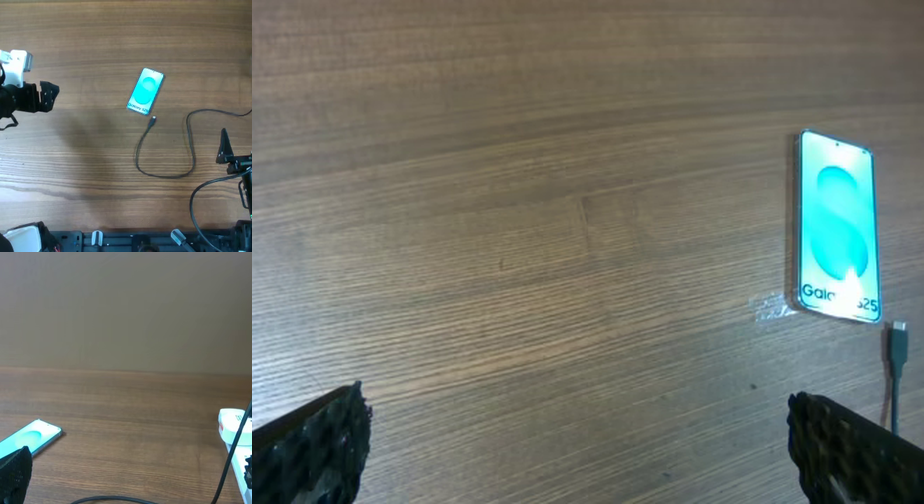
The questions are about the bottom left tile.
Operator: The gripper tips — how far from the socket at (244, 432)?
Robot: 10.8 in from the fingertips.
